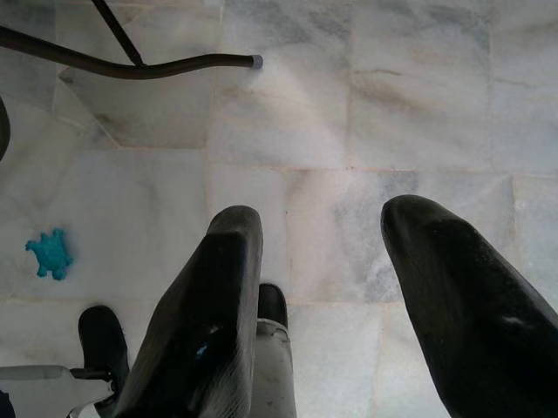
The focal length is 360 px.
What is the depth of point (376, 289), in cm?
65.5
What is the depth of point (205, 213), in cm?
66.9
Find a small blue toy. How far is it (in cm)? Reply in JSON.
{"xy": [51, 252], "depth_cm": 63.4}
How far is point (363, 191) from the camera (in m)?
0.681
